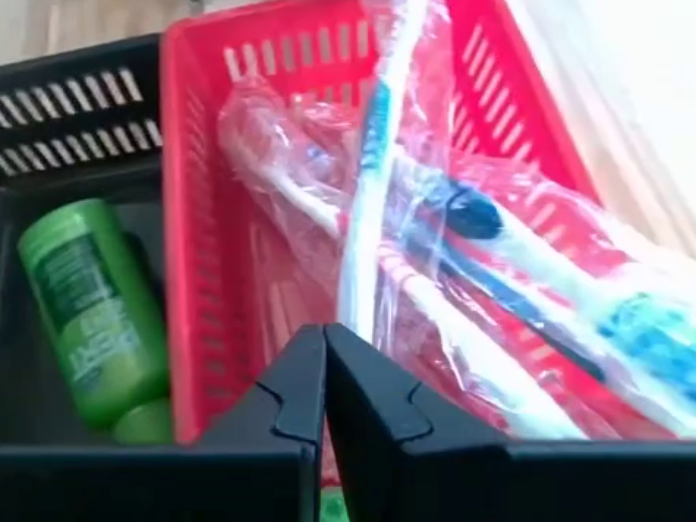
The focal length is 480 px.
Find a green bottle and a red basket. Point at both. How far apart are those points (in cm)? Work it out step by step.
Green bottle: pixel (95, 302), depth ≈ 16.1 cm
Red basket: pixel (301, 38), depth ≈ 17.2 cm
Gap in the image plane ≈ 11.8 cm
Depth gap = 17.2 - 16.1 = 1.1 cm
Total distance = sqrt(gap in the image plane^2 + depth gap^2) = sqrt(11.8^2 + 1.1^2) = 11.9 cm
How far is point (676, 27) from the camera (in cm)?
20.8
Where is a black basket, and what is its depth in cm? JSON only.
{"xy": [15, 140], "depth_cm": 19.5}
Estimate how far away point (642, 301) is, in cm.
9.4
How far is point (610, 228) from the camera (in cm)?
10.5
